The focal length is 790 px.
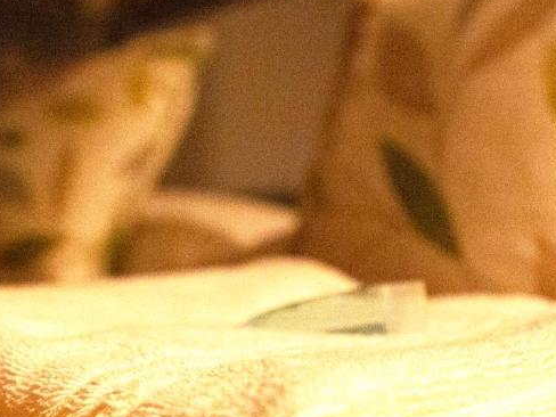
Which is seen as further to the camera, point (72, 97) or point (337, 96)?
point (72, 97)

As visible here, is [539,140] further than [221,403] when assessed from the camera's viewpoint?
Yes

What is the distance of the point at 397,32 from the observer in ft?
2.77

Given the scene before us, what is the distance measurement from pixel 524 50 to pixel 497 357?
44cm

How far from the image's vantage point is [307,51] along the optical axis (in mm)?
1578

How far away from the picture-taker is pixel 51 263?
1200mm

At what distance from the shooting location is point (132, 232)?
1.24 m

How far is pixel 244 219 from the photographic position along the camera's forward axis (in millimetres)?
1099

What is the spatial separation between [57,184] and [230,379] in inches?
38.0

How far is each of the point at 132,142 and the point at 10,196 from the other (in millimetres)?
212

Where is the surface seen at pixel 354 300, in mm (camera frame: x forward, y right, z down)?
(523, 51, 61)

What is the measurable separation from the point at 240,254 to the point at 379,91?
0.31m

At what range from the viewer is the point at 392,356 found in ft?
1.13

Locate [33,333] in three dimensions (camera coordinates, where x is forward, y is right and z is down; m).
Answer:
(0.45, -0.14, 0.07)

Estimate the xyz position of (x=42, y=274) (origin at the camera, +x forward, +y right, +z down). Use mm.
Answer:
(1197, -356, 100)

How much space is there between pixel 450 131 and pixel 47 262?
2.29ft

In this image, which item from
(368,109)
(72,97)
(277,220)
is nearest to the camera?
(368,109)

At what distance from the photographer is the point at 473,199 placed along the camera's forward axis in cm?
73

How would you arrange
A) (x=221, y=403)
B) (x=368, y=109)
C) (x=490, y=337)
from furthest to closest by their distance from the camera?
(x=368, y=109) > (x=490, y=337) > (x=221, y=403)

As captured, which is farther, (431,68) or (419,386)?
(431,68)

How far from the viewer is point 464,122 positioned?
75 centimetres

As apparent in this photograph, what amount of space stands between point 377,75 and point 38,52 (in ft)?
5.09

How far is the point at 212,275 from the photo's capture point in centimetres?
76
